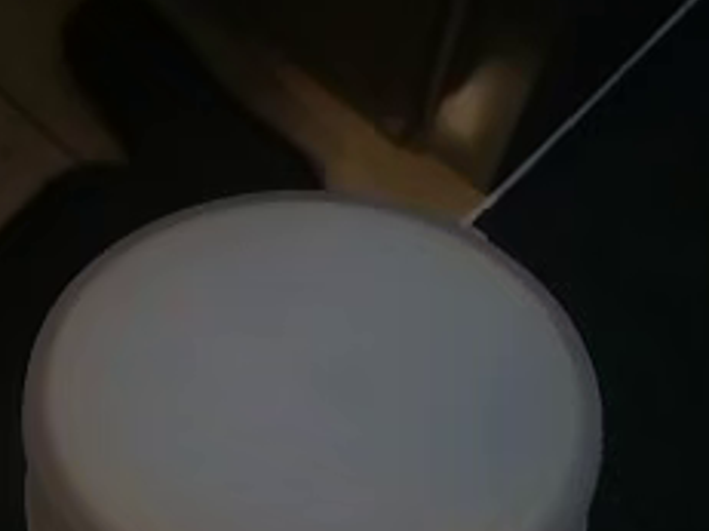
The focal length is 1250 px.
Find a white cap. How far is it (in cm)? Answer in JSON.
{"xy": [311, 418], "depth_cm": 7.8}
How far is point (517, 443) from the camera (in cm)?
7.8
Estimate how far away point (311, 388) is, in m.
0.080
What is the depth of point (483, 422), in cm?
7.9
